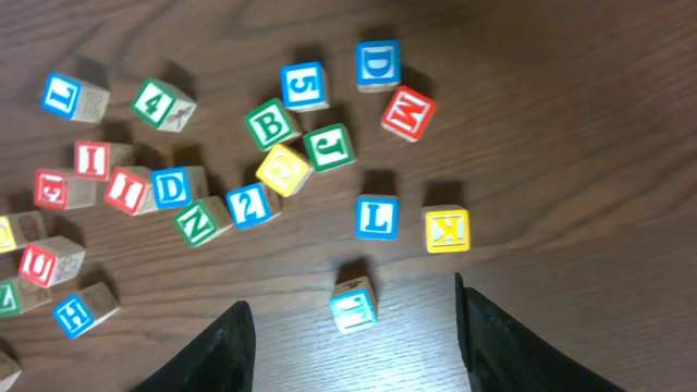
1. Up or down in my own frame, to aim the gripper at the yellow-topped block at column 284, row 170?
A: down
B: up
A
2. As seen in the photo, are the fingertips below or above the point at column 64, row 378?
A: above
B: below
A
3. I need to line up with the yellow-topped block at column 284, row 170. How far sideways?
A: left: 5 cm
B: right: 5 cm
A
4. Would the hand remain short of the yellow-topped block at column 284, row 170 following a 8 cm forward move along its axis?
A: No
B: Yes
B
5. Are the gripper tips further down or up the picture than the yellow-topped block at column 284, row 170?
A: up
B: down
B
